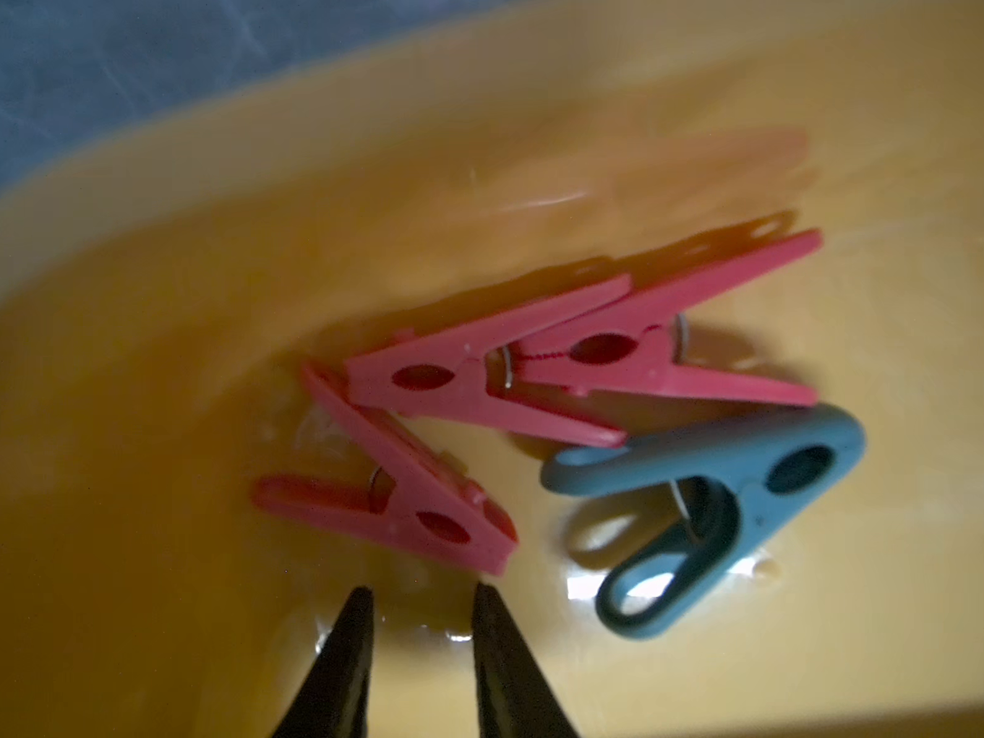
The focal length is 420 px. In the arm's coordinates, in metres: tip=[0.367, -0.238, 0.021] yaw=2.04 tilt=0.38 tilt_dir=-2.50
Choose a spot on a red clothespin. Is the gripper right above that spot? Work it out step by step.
Red clothespin: at (434, 516)
Where the gripper would land: (433, 577)
Error right in the image: about 0.001 m
Error up in the image: about 0.017 m
Image right, in the arm's axes = (cos(yaw), sin(yaw)) = (cos(2.04), sin(2.04)) = (-0.452, 0.892)
Image up, in the arm's axes = (-sin(yaw), cos(yaw)) = (-0.892, -0.452)
Move = error right * image right + error up * image up = 0.001 * (-0.452, 0.892) + 0.017 * (-0.892, -0.452) = (-0.016, -0.007) m
Goal = tip + move = (0.367, -0.238) + (-0.016, -0.007) = (0.351, -0.245) m
Length of the move = sqrt((-0.016)^2 + (-0.007)^2) = 0.017 m
Lined up (within 0.02 m)? 0.017 < 0.02, so yes
